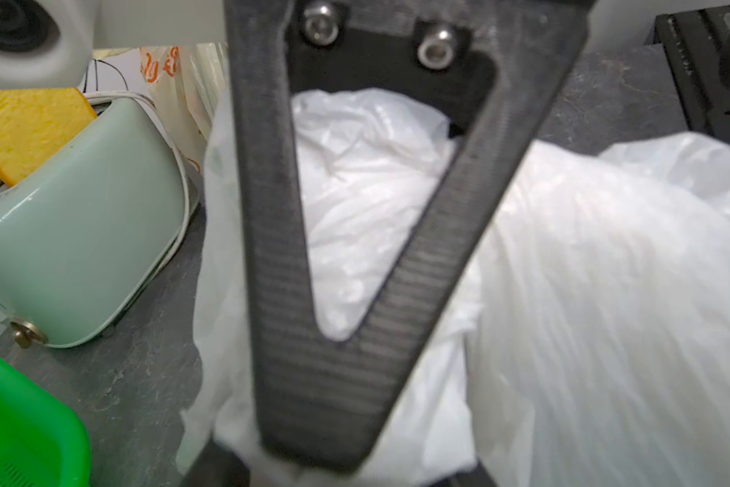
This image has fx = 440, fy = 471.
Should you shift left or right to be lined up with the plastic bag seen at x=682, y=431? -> right
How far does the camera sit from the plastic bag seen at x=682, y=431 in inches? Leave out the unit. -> 2.8
